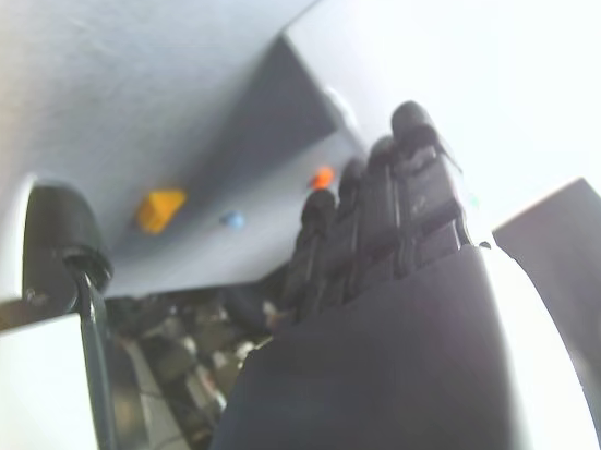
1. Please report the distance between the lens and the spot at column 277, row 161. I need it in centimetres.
37.9 centimetres
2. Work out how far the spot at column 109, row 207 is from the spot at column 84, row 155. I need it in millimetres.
70 millimetres
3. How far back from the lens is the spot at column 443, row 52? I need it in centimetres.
19.5 centimetres
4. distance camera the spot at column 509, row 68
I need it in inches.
7.2 inches
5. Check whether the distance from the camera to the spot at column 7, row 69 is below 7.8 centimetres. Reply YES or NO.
NO
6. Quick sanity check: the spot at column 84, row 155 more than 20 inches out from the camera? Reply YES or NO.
NO
